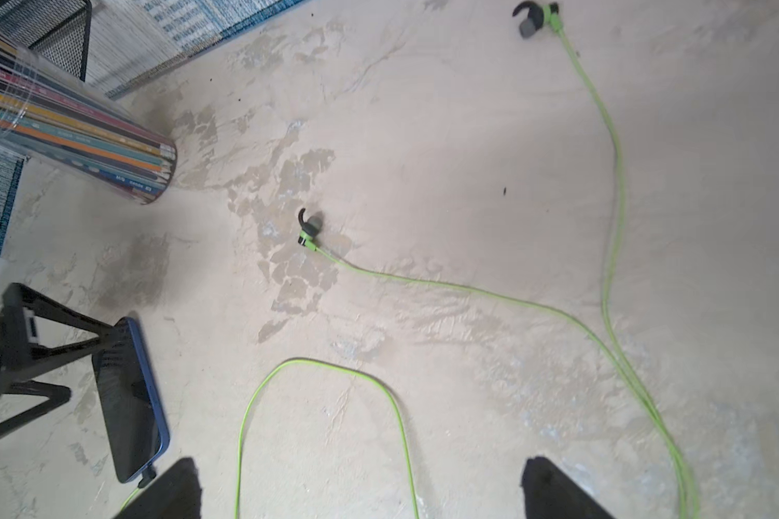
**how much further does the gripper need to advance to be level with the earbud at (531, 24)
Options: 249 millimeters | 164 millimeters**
249 millimeters

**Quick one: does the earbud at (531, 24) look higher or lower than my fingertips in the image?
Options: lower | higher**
higher

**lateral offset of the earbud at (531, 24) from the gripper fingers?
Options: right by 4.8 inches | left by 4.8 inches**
right by 4.8 inches

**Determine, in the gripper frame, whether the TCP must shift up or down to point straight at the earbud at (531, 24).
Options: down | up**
up

